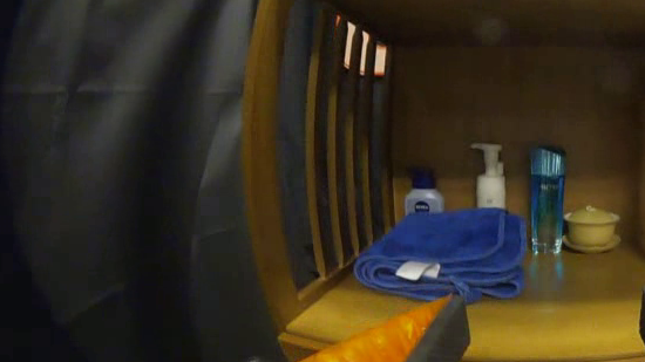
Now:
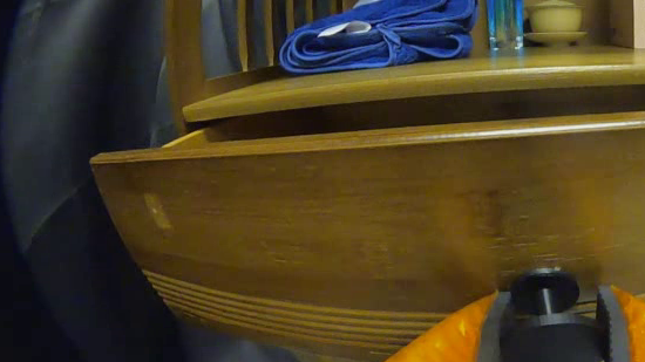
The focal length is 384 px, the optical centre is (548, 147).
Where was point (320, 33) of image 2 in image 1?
[397, 270]
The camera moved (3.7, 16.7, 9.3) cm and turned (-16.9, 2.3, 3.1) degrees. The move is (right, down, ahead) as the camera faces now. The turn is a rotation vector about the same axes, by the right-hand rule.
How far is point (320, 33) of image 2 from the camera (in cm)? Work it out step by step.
In image 1: (397, 270)
Lens distortion: too large to triangulate
Estimated depth: about 29.0 cm
